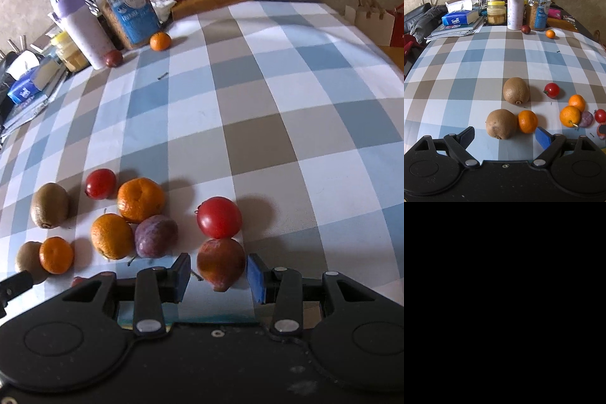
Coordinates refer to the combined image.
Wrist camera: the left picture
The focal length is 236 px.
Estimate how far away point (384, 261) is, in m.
0.154
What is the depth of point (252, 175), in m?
0.213
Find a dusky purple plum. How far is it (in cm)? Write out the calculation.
Position in the image: (157, 236)
Edge pixels: (155, 215), (157, 257)
Span in the image = sqrt((157 - 155)**2 + (257 - 215)**2) = 42 px
Real span ~ 3.5 cm
Depth = focal length * real span / span in the image = 236 * 3.5 / 42 = 19.7 cm
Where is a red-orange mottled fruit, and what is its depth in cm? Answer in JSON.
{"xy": [221, 262], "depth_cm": 15.7}
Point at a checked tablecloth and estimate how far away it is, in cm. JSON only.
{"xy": [307, 121], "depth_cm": 22.1}
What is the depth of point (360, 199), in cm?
17.9
